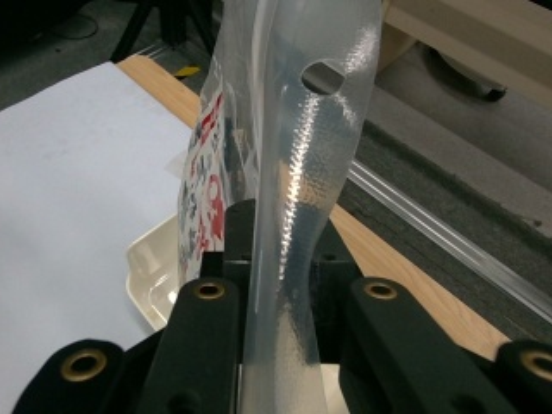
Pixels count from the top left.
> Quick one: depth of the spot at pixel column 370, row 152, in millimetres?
1400 mm
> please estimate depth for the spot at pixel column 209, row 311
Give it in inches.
2.5 in
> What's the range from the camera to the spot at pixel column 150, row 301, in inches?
15.5 in
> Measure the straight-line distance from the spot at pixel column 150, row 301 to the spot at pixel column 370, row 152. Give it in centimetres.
115.0 cm
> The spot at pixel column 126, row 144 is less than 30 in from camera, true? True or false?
True
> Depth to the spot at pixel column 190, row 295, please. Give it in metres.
0.069 m
